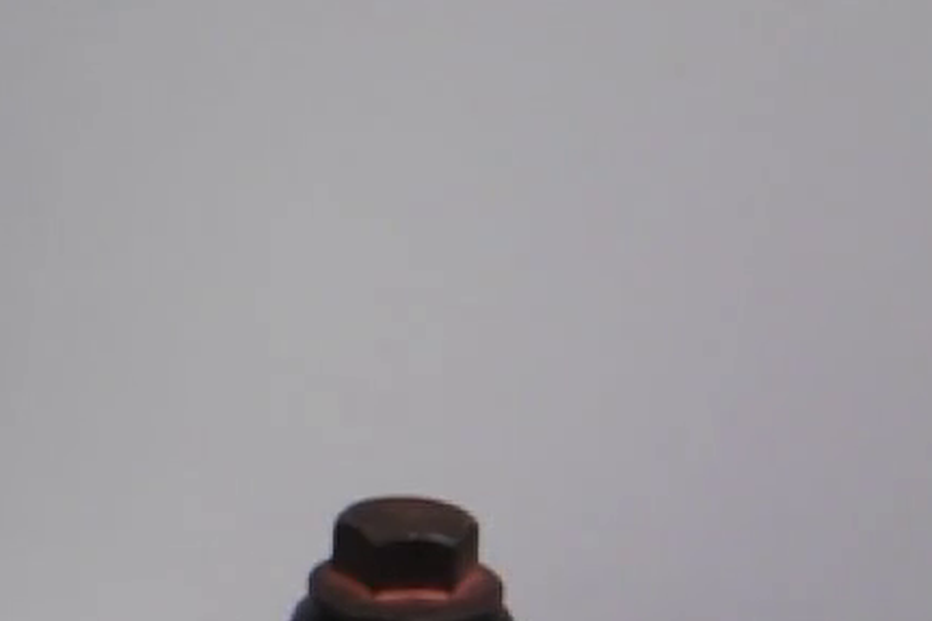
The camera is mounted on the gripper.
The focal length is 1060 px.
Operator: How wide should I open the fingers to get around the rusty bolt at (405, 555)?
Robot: Approx. 1.5 centimeters
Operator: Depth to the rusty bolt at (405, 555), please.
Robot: Approx. 10.4 centimeters
